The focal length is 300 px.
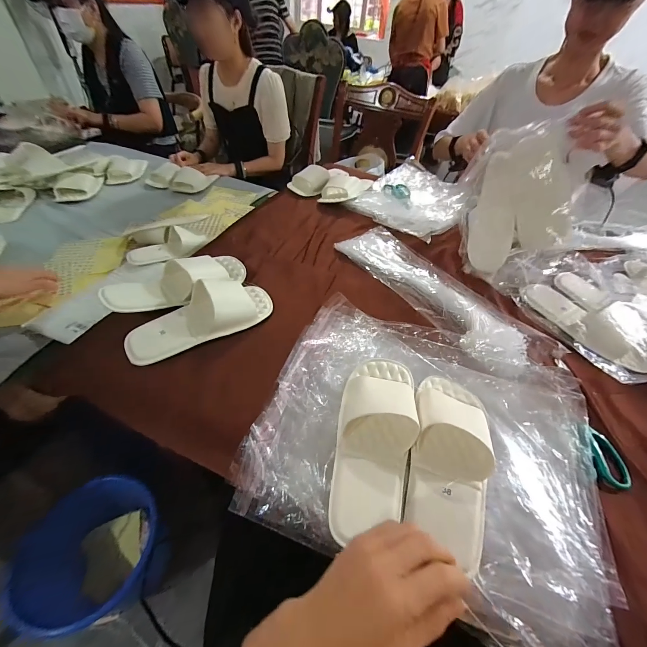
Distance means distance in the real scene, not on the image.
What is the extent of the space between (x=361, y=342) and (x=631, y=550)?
0.388m

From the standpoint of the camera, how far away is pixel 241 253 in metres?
0.652

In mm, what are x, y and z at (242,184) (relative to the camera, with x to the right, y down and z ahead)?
(-306, -522, 1115)

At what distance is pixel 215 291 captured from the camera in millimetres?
464

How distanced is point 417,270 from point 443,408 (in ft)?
0.998

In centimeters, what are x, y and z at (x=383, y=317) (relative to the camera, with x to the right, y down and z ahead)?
(11.0, -1.1, 54.2)

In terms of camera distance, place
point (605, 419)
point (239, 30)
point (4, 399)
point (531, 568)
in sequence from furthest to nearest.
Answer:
point (239, 30) > point (4, 399) > point (605, 419) > point (531, 568)

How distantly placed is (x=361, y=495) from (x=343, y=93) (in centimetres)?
150.7

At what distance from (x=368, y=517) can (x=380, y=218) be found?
2.211ft

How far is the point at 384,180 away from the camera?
3.081ft

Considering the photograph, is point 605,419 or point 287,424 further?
point 605,419

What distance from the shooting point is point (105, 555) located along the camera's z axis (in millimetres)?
766

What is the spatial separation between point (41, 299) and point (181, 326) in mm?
369

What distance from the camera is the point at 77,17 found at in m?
1.150

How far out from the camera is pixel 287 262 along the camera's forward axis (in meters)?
0.643

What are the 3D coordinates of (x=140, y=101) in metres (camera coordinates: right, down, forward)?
(-0.817, -0.994, 1.324)

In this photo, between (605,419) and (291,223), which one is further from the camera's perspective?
(291,223)

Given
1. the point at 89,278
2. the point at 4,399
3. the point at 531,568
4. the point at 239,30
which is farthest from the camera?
the point at 239,30

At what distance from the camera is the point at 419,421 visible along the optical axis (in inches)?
14.43

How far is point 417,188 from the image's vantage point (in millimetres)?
920

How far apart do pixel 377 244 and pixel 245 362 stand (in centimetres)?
39.0

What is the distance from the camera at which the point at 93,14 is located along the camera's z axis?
46.37 inches
